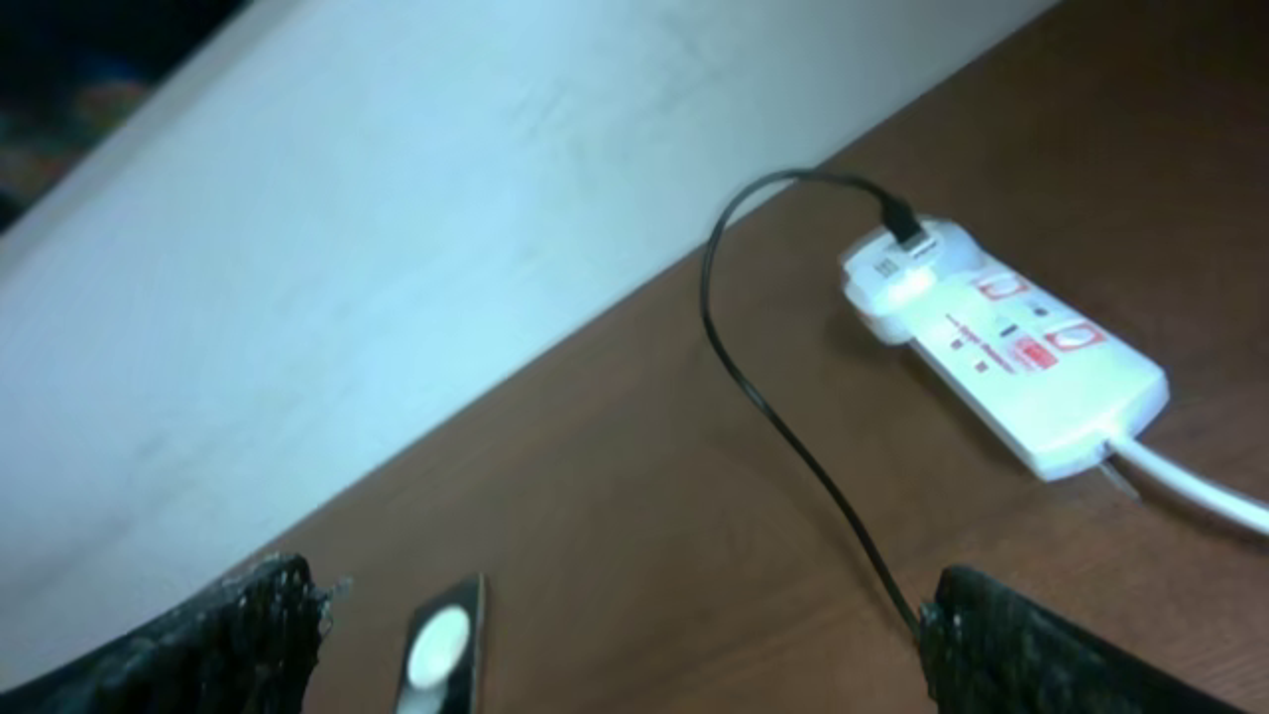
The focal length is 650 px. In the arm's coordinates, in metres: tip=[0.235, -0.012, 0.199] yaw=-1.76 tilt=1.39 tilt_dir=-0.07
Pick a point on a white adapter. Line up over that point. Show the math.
White adapter: pixel (1063, 389)
Spot straight below the gripper: below the image
Gap right in the image ≈ 0.103 m
Gap up in the image ≈ 0.162 m
Image right, in the arm's axes = (cos(yaw), sin(yaw)) = (cos(-1.76), sin(-1.76)) = (-0.188, -0.982)
Image up, in the arm's axes = (-sin(yaw), cos(yaw)) = (0.982, -0.188)
Move = gap right × image right + gap up × image up = 0.103 × (-0.188, -0.982) + 0.162 × (0.982, -0.188) = (0.140, -0.132) m
Goal = tip + move = (0.235, -0.012) + (0.140, -0.132) = (0.375, -0.144) m
Length of the move = √(0.140² + (-0.132)²) = 0.192 m
Lined up to begin with (within 0.02 m)? 0.192 ≥ 0.02, so no
